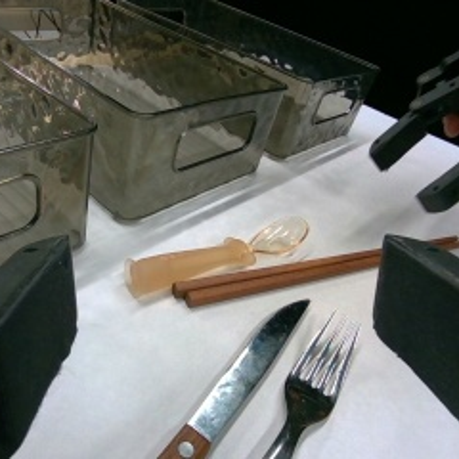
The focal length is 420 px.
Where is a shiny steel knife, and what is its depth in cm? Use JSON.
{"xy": [199, 433], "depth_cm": 16.7}
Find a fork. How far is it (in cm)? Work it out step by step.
Pixel: (316, 379)
Opposite edges: (285, 381), (336, 399)
Apparent size = √((336 − 285)² + (399 − 381)²) = 54 px
Real size ≈ 2.5 cm
Distance = focal length × real size / apparent size = 420 × 2.5 / 54 = 19.4 cm
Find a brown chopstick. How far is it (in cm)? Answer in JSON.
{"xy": [205, 291], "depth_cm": 22.8}
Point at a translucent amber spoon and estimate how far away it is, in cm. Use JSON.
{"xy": [155, 272], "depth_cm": 22.3}
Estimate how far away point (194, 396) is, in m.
0.184
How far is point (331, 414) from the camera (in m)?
0.191
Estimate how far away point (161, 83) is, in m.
0.408
